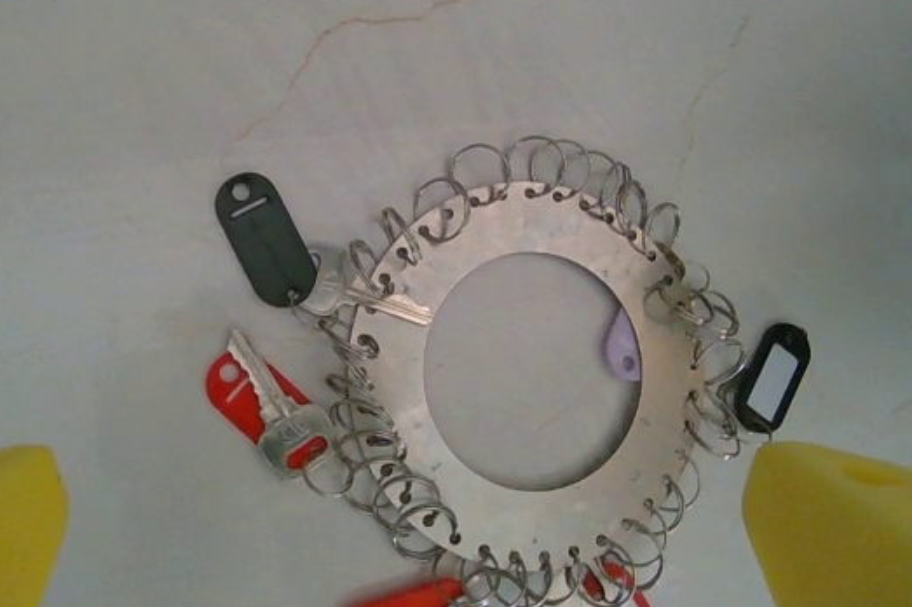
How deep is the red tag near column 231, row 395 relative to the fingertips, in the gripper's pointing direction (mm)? 110mm.
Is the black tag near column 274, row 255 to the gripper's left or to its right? Left.
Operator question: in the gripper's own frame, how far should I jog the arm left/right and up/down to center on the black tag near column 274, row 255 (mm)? 43mm to the left; 38mm down.
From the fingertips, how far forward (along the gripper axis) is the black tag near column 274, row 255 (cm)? 13.6cm.
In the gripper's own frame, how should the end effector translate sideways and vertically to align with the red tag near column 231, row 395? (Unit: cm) 5.6cm to the left; 7.7cm down.
